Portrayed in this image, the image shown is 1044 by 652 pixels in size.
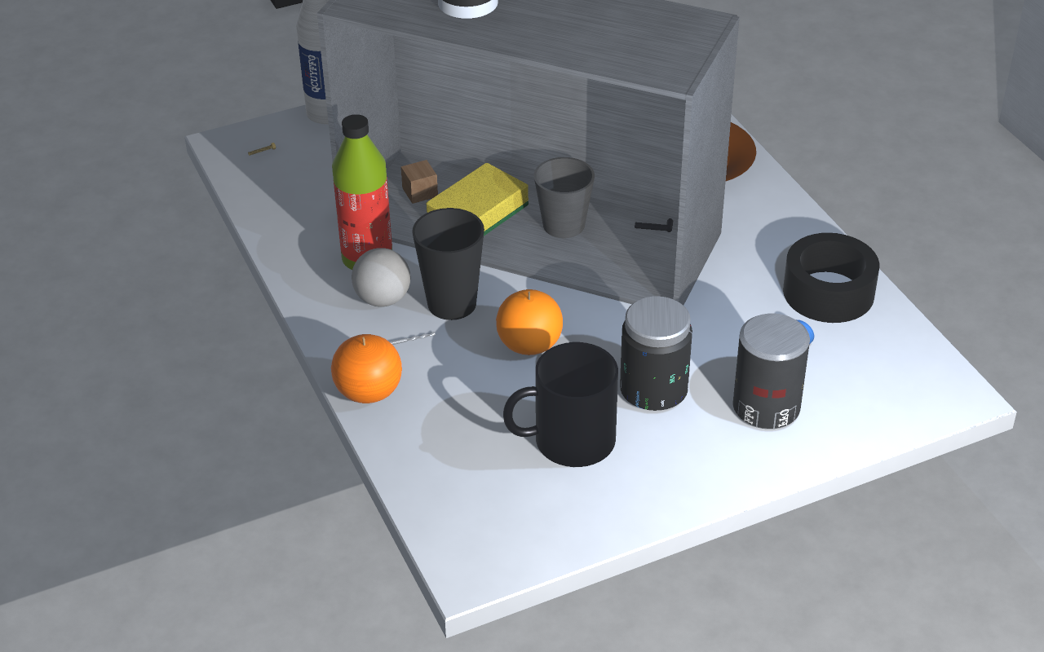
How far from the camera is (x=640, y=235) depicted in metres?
2.120

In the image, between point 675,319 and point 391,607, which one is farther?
point 391,607

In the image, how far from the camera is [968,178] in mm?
3664

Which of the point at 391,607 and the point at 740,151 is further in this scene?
the point at 391,607

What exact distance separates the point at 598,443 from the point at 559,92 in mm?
486

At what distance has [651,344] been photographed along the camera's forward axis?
6.021 ft

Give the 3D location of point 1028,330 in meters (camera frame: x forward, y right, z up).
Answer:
(3.307, 0.968, -0.009)

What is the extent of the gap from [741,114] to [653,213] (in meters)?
1.756

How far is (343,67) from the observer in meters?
2.026

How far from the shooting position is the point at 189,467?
3.065m

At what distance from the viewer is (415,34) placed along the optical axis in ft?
6.254

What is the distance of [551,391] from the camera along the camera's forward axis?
178.3 cm

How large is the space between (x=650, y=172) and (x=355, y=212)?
36.7 centimetres

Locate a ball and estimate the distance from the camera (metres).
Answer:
(381, 277), 1.990 metres

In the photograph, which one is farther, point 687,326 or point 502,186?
point 502,186

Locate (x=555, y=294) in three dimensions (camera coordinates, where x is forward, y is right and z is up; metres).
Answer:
(2.050, 0.039, 0.037)

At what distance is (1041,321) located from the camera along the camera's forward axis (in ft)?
10.911

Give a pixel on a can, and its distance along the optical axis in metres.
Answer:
(771, 371), 1.818 metres

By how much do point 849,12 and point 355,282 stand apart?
8.078 ft
